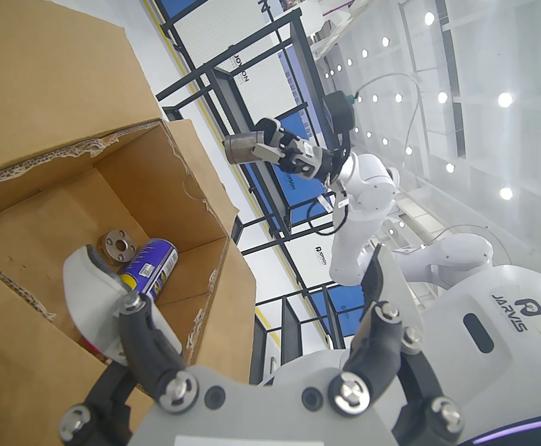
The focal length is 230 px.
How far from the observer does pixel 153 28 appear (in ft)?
7.557

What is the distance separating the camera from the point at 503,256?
396.4 centimetres

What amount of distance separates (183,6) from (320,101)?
8.806 feet

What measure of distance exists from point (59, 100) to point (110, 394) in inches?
8.73

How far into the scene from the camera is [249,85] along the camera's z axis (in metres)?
2.701

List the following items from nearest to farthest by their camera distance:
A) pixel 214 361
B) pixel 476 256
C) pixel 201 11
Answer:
pixel 214 361 < pixel 476 256 < pixel 201 11

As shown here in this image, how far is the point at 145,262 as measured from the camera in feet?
1.070

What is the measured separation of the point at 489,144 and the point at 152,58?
17.031 ft

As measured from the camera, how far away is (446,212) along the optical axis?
4757mm

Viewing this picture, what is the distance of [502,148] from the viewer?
3.700 meters

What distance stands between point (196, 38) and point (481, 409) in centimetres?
344.2

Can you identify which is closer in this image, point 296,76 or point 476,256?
point 476,256

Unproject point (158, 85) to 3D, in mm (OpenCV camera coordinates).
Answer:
(-999, -1228, 2029)

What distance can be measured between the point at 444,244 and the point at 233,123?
80.4 cm

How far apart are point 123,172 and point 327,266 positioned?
3.459 metres

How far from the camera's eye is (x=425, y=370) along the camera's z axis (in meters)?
0.074

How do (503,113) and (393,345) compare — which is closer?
(393,345)

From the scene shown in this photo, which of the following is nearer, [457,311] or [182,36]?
[457,311]

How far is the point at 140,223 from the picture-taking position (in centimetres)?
41.1

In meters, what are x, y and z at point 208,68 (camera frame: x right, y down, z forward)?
(-0.217, -0.544, 0.813)

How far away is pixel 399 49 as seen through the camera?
436.6cm

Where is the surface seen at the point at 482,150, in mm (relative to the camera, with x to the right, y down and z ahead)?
(3784, -1301, 3998)

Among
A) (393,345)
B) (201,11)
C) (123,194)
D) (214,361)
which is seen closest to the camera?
(393,345)
